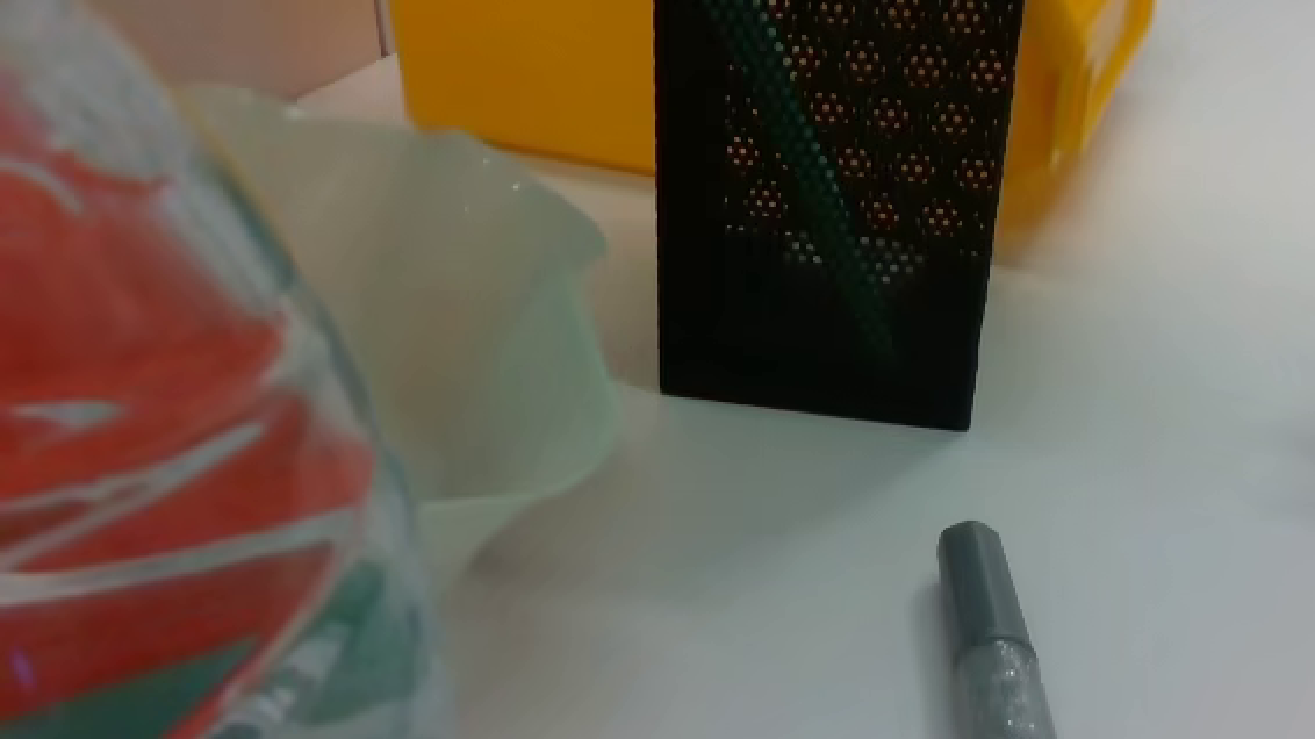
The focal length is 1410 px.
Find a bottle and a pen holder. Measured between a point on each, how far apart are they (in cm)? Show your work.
Bottle: pixel (224, 686), depth: about 9.2 cm
Pen holder: pixel (839, 29), depth: about 27.3 cm
Difference across the image: about 10.0 cm
Depth difference = 27.3 - 9.2 = 18.1 cm
Straight-line distance = sqrt(difference across the image^2 + depth difference^2) = sqrt(10.0^2 + 18.1^2) = 20.7 cm
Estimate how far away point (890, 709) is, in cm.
24.4
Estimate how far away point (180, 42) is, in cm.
43.2
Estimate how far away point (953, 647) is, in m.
0.254
